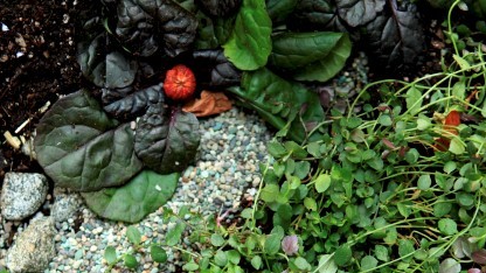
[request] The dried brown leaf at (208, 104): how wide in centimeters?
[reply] 1.4
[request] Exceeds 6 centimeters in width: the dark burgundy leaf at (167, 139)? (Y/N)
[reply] N
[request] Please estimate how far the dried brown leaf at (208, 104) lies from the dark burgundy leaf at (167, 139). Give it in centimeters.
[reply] 3.3
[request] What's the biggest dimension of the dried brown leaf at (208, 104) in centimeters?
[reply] 2.7
